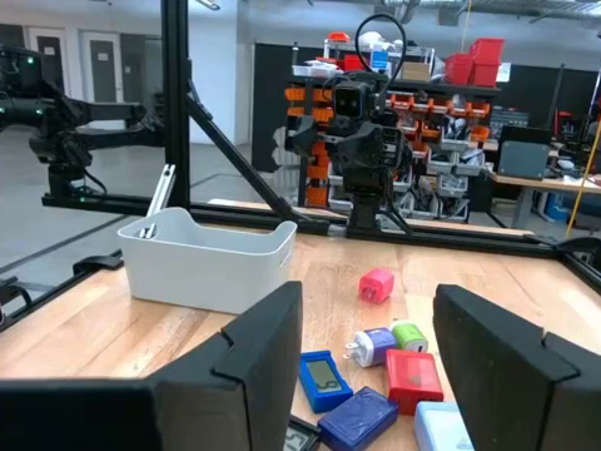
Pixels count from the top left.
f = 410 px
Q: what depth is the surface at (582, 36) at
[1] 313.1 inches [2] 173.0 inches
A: [2] 173.0 inches
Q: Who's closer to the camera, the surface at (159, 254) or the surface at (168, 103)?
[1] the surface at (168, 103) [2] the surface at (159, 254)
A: [2] the surface at (159, 254)
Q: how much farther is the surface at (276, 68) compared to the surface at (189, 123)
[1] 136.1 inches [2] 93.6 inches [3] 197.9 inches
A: [1] 136.1 inches
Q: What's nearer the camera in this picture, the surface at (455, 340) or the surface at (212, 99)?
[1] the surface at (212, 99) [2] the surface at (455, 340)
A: [2] the surface at (455, 340)
